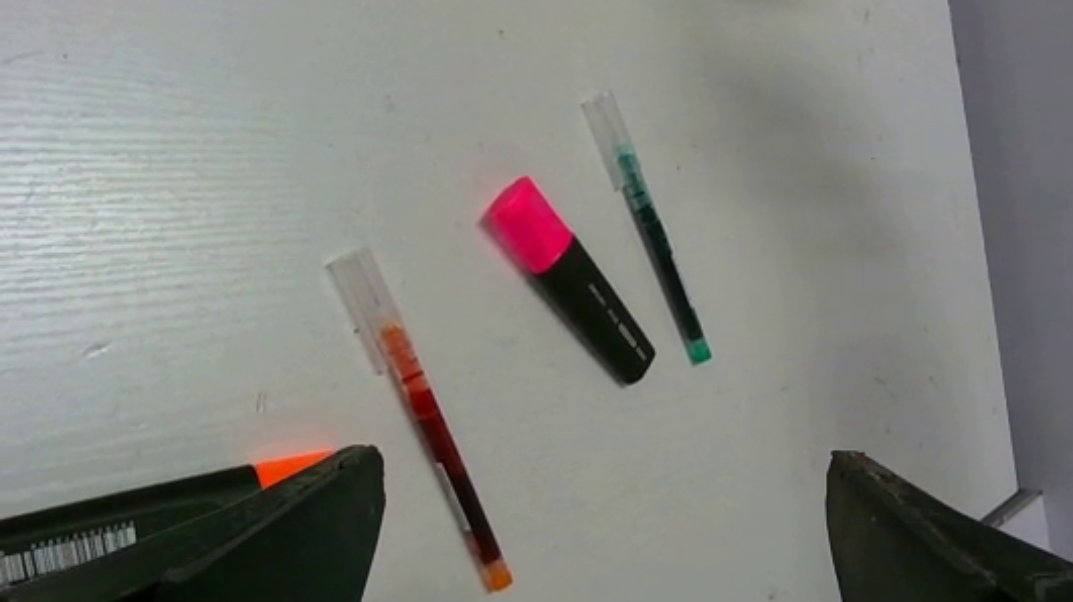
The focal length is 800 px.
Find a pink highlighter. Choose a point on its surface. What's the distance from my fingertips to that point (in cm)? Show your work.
Where the fingertips would meet: pixel (601, 466), depth: about 14.9 cm
Pink highlighter: pixel (520, 219), depth: about 32.4 cm
Ahead = object depth - fingertip depth = 32.4 - 14.9 = 17.5 cm
Right of the fingertips: about -3.9 cm
Down from the fingertips: about -8.1 cm
Distance = sqrt(ahead^2 + right^2 + down^2) = sqrt(17.5^2 + (-3.9)^2 + (-8.1)^2) = 19.7 cm
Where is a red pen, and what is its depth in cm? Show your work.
Pixel: (358, 279)
Opposite edges: (346, 254), (504, 589)
Span in the image = sqrt((504 - 346)^2 + (589 - 254)^2) = 370 px
Physical span: about 14.1 cm
Depth = focal length * physical span / span in the image = 800 * 14.1 / 370 = 30.5 cm
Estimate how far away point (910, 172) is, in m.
0.617
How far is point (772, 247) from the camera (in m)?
0.474
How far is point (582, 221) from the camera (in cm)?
36.7
